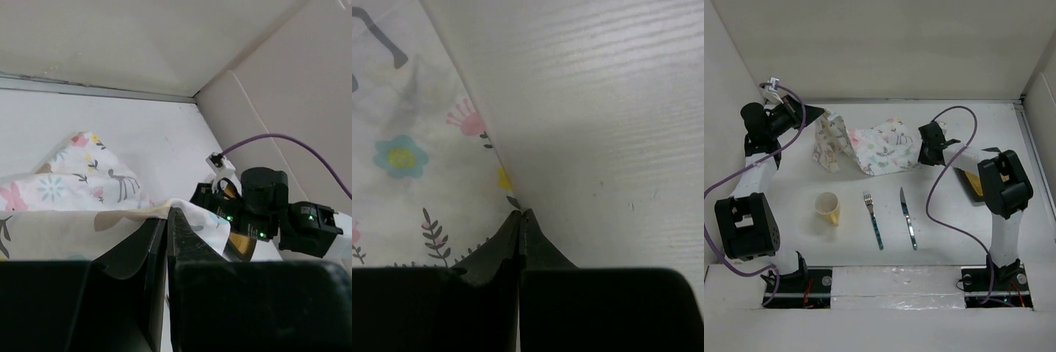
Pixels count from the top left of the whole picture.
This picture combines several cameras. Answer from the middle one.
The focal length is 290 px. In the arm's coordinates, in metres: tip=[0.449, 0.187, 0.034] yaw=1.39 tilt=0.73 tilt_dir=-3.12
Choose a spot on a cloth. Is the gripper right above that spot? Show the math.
Cloth: at (385, 147)
Where the gripper would land: (522, 215)
Error right in the image ≈ -0.073 m
Error up in the image ≈ 0.036 m
Image right, in the arm's axes = (cos(yaw), sin(yaw)) = (cos(1.39), sin(1.39)) = (0.180, 0.984)
Image up, in the arm's axes = (-sin(yaw), cos(yaw)) = (-0.984, 0.180)
Move = error right × image right + error up × image up = -0.073 × (0.180, 0.984) + 0.036 × (-0.984, 0.180) = (-0.049, -0.065) m
Goal = tip + move = (0.449, 0.187) + (-0.049, -0.065) = (0.400, 0.122) m
Distance to move = √((-0.049)² + (-0.065)²) = 0.081 m
Lined up (within 0.02 m)? 0.081 ≥ 0.02, so no
